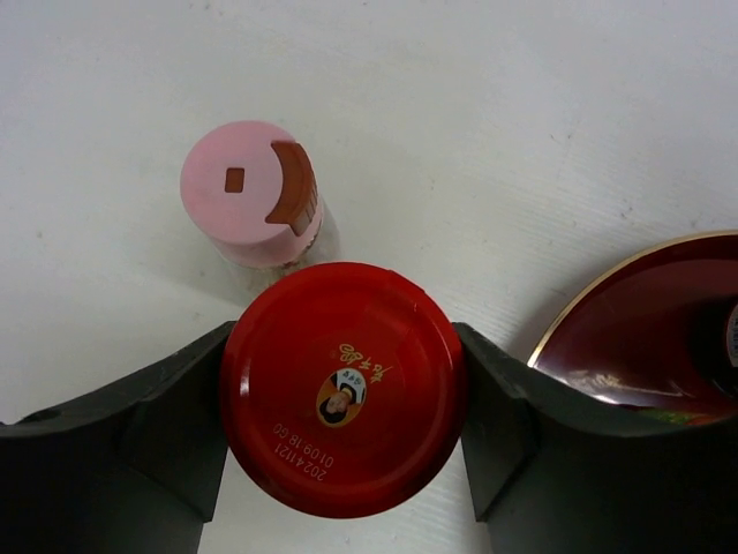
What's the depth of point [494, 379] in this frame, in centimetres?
Roughly 9.9 cm.
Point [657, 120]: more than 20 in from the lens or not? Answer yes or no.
No
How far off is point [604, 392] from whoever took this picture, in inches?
Maybe 9.8 in.
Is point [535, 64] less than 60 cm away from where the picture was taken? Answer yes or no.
Yes
